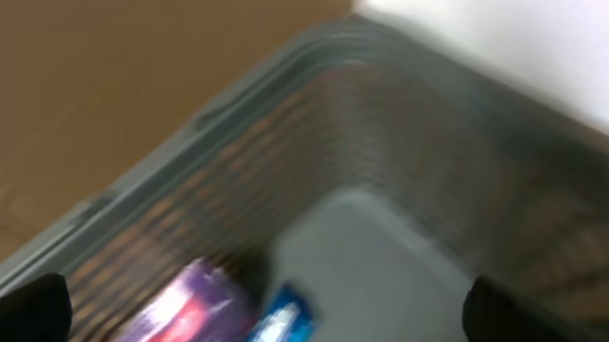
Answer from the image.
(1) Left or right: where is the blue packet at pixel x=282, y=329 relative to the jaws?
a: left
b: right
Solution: b: right
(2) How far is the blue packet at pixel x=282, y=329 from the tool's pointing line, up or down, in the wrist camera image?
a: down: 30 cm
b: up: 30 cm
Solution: a: down: 30 cm
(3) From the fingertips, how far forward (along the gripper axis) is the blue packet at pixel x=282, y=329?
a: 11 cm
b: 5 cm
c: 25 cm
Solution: c: 25 cm
